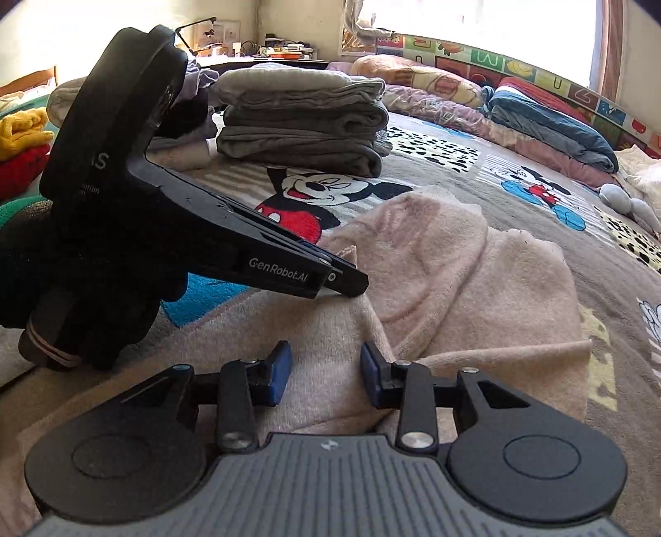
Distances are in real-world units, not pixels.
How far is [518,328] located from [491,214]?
228 millimetres

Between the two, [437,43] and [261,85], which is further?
[437,43]

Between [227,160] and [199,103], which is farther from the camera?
[227,160]

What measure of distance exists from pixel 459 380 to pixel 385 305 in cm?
9.1

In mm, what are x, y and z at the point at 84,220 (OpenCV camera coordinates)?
(-90, -22, 87)

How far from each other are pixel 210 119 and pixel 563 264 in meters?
0.483

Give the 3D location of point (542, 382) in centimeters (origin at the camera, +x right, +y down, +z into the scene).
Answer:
(11.9, 5.7, 13.3)

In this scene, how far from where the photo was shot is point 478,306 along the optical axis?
19.2 cm

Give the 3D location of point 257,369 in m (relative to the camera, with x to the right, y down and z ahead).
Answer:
(-0.023, 0.030, 0.098)

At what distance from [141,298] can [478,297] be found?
202 millimetres

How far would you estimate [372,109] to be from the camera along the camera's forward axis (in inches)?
14.87

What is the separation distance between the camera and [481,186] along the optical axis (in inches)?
17.54

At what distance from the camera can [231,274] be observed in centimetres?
12.1

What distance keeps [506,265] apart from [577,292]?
124 millimetres

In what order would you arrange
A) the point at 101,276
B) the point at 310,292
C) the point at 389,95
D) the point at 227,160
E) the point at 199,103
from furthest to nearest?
the point at 389,95
the point at 227,160
the point at 199,103
the point at 310,292
the point at 101,276

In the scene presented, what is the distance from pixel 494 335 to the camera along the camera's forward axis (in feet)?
0.577

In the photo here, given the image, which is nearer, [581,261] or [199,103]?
[581,261]

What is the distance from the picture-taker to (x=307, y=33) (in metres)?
1.498

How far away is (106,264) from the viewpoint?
0.100m

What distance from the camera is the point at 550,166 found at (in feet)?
2.595

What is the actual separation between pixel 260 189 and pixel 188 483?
0.342 meters

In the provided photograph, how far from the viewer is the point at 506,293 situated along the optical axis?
0.669 ft

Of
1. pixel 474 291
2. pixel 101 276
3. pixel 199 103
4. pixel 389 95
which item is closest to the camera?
pixel 101 276
